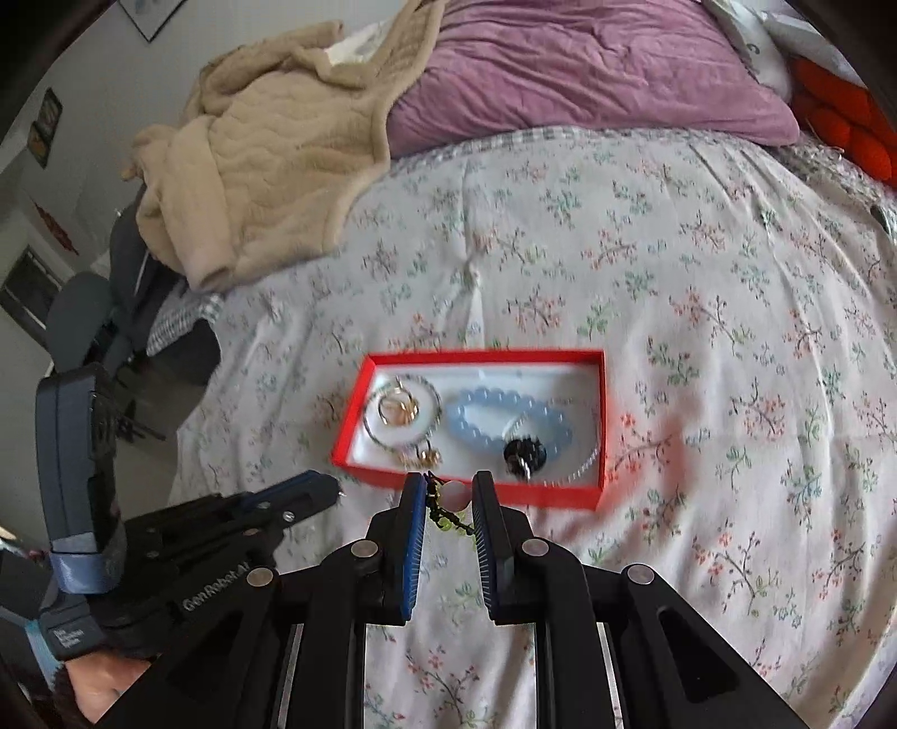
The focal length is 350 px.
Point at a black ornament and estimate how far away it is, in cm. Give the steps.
Position in the image: (525, 454)
Edge pixels: (508, 470), (540, 441)
Size in pixels = sqrt((540 - 508)^2 + (470 - 441)^2) = 43 px
Actual size ≈ 2.5 cm
Depth = focal length * actual size / size in pixels = 350 * 2.5 / 43 = 20.3 cm
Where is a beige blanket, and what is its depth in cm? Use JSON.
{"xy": [253, 188], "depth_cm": 53.0}
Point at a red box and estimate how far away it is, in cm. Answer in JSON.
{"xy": [512, 492], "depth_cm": 19.9}
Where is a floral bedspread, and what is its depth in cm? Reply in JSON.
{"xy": [736, 289], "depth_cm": 22.8}
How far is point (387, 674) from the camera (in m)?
0.190
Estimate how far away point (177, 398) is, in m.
1.258
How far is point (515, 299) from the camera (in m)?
0.313
